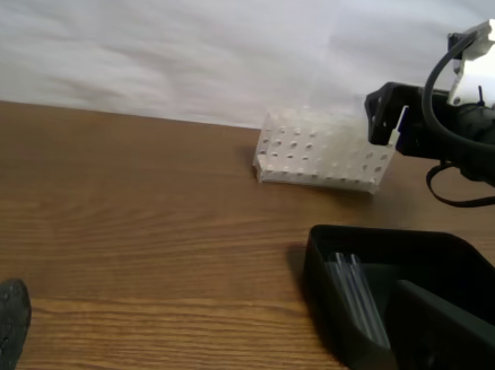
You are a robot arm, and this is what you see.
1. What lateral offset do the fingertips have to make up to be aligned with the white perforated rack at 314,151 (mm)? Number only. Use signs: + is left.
-123
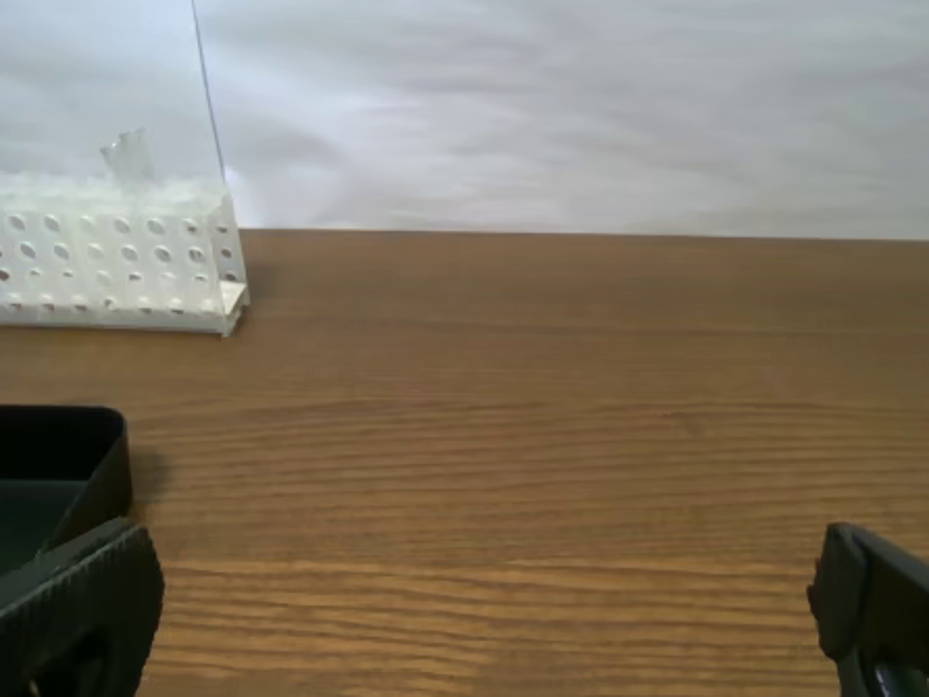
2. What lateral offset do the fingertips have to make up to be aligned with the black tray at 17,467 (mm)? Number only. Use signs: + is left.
+237
